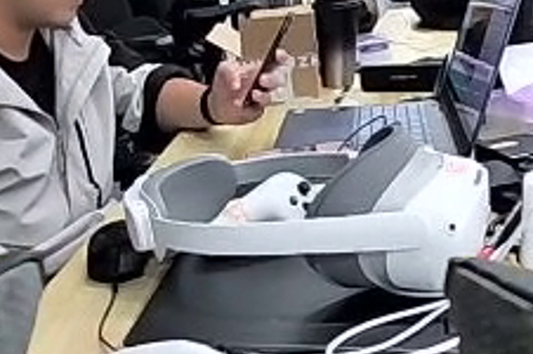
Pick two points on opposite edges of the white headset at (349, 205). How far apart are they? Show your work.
Physical size ~ 28.8 cm
Edges: (143, 177), (486, 224)
Size in pixels = sqrt((486 - 143)**2 + (224 - 177)**2) = 346 px
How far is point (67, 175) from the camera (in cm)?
99.6
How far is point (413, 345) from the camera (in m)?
0.479
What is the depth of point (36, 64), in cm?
99.9
